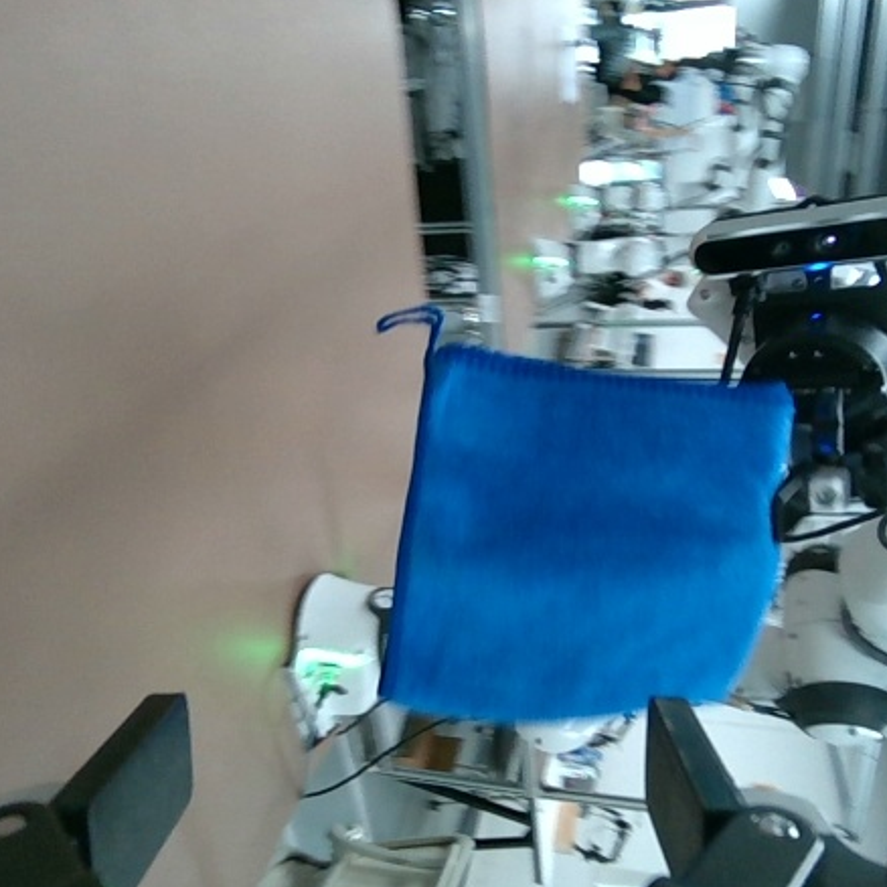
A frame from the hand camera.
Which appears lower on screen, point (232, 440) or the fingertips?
the fingertips
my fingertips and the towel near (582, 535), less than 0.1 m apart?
no
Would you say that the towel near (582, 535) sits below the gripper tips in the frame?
no
